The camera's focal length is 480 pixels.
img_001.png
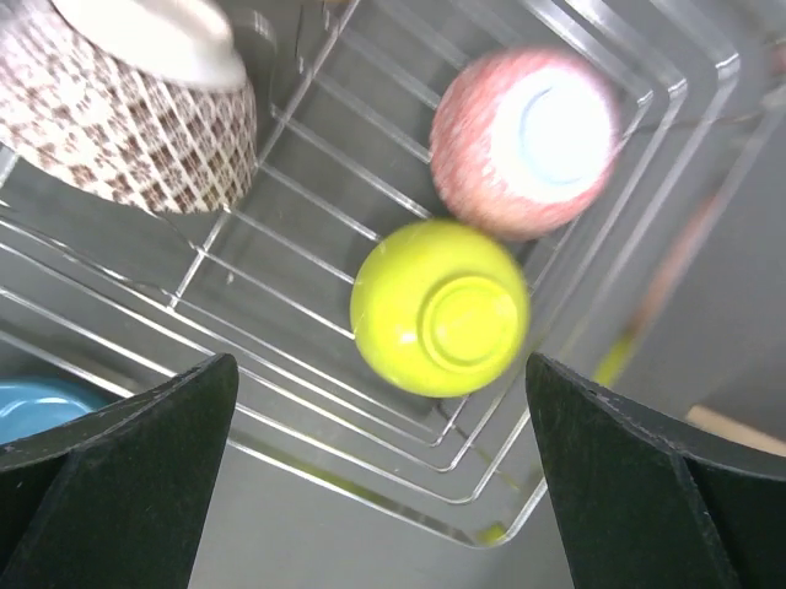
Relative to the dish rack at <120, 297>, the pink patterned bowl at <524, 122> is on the right in the image.
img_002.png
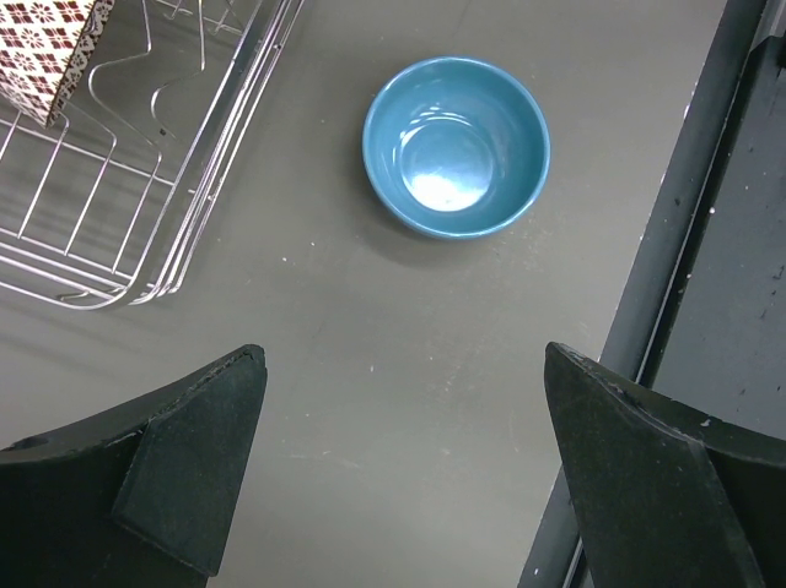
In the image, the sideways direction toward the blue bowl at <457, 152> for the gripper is right.
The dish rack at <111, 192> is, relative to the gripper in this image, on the left.
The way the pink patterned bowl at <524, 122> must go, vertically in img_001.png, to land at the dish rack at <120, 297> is down.
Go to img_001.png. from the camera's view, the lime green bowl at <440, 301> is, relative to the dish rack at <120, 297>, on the right.
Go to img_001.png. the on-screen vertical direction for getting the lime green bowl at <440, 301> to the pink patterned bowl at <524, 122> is up
